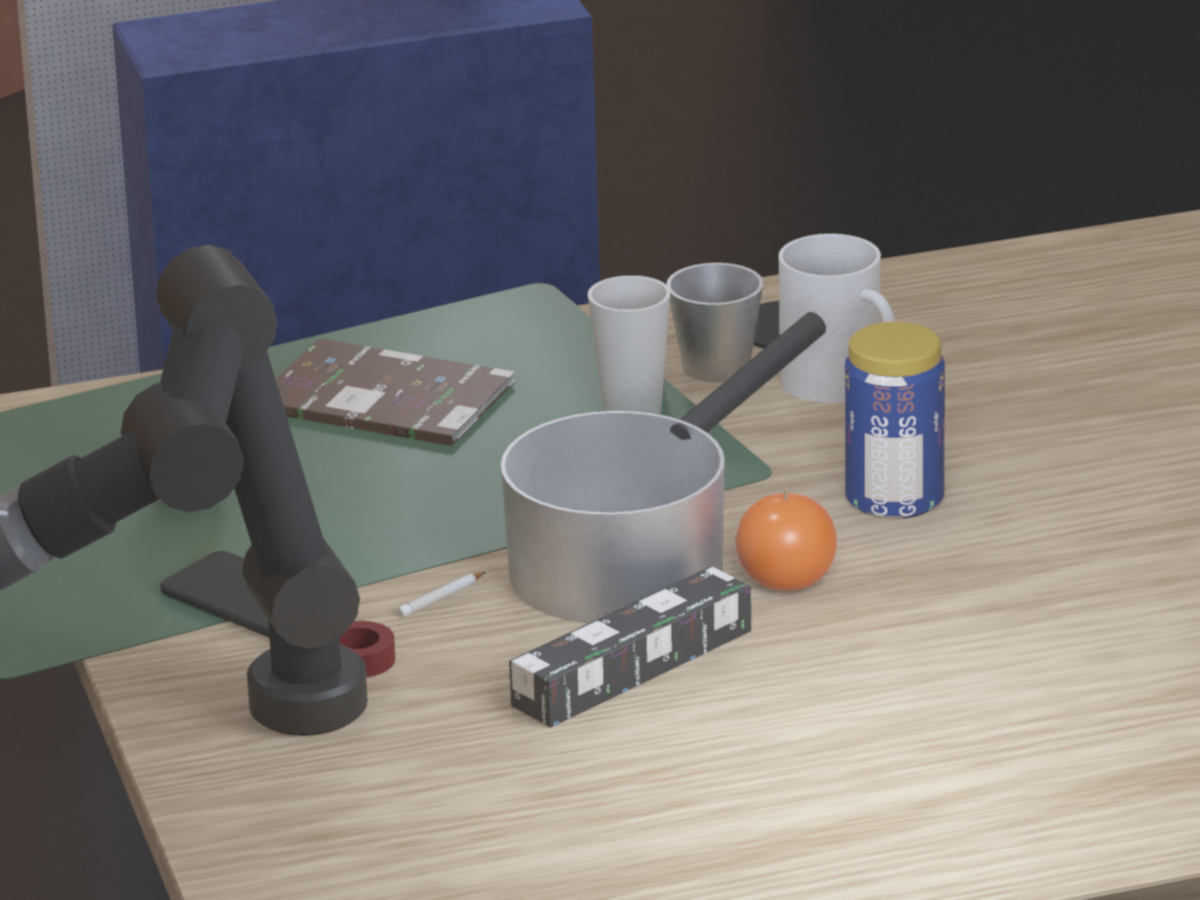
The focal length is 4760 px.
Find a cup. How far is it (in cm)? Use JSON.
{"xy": [715, 318], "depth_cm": 391.5}
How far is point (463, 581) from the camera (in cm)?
364.7
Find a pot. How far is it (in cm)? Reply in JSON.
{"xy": [625, 477], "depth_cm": 372.0}
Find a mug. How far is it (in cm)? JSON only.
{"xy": [837, 297], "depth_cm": 387.1}
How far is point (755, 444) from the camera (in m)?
3.852
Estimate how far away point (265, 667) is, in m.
3.482
